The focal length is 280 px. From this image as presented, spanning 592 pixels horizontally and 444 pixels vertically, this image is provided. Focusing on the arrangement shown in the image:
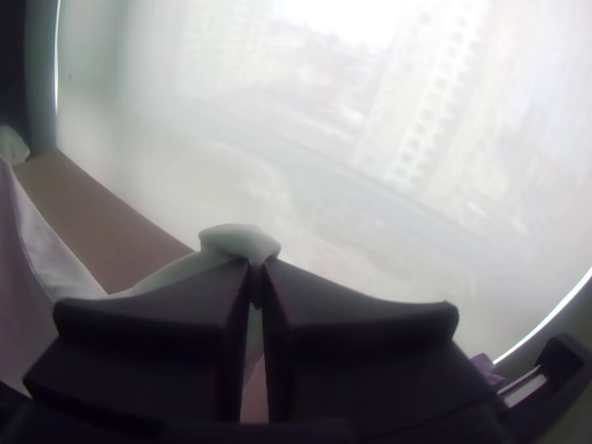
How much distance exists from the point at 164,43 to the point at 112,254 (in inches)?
21.05

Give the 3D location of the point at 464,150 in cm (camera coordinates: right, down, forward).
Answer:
(34.7, -13.0, 48.6)

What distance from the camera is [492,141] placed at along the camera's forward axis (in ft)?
1.465

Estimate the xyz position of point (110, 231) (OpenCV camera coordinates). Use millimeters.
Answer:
(-396, 31, 516)

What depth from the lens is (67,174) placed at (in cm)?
57.7

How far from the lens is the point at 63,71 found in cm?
69.8

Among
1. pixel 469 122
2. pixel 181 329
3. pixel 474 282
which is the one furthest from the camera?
pixel 474 282

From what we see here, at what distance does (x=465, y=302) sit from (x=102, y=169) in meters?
1.249

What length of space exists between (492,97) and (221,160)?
0.653 metres

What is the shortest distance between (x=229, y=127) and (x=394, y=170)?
1.321ft

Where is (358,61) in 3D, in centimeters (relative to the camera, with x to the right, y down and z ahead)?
(13.3, -31.1, 48.6)

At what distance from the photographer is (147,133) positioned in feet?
2.373

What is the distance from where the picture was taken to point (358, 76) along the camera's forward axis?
0.504 m

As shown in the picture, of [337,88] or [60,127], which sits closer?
[337,88]

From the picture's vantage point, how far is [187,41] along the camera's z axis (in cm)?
54.7

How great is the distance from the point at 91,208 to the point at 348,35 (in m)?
0.685

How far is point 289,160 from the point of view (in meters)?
0.652

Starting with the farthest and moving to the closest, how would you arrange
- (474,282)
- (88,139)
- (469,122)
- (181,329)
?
(88,139), (474,282), (469,122), (181,329)

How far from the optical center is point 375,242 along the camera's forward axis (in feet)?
2.167

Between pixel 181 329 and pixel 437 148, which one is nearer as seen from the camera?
pixel 181 329

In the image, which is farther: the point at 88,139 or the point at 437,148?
the point at 88,139

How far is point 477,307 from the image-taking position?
60.3cm

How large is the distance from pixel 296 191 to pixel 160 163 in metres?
0.423
